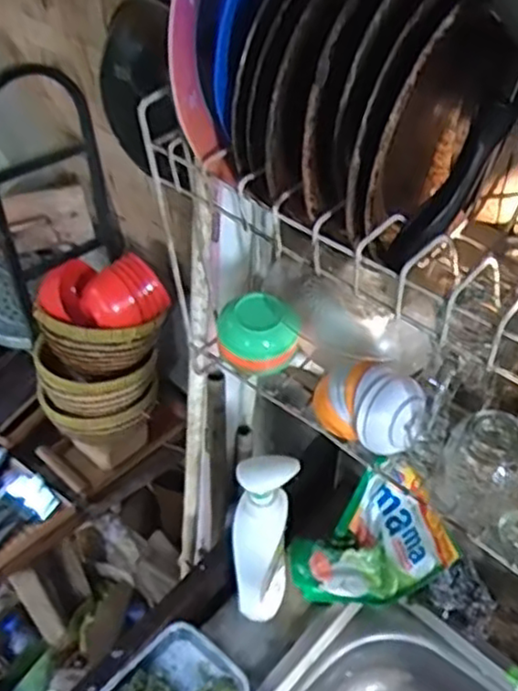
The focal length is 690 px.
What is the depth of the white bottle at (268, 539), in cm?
73.3
